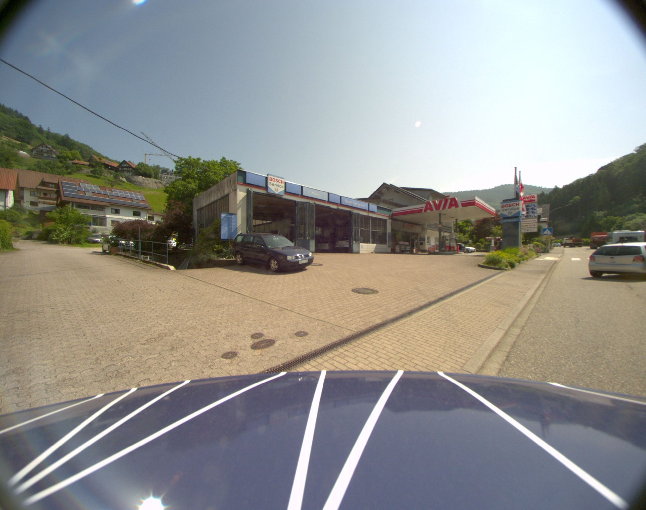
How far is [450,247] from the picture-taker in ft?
78.5

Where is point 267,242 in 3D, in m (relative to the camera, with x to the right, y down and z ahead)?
(-2.84, -0.73, 11.30)

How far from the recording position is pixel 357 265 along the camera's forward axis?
11676mm

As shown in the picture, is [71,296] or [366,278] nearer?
[71,296]

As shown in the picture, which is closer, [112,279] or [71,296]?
[71,296]

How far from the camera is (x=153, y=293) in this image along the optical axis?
627cm

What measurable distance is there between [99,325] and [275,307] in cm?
319

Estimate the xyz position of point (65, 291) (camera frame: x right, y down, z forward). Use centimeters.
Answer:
(-697, 92, 612)

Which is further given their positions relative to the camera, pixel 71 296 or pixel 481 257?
pixel 481 257

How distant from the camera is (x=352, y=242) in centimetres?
2037

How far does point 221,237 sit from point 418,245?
85.2ft

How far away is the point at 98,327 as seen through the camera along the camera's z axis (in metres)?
4.07

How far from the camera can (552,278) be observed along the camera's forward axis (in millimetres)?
9884

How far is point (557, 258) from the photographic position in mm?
19208

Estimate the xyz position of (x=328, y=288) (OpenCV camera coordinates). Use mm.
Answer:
(141, 952, 6904)

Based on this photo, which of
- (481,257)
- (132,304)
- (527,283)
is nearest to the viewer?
(132,304)

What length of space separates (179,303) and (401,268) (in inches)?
362

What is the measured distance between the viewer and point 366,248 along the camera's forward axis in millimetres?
21756

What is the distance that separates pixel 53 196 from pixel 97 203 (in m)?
31.2

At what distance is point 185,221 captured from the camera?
18655 mm

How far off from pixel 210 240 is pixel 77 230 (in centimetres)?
3067

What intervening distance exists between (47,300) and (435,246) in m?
35.1

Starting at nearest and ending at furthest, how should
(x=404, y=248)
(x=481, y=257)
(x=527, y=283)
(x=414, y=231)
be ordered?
(x=527, y=283)
(x=481, y=257)
(x=404, y=248)
(x=414, y=231)
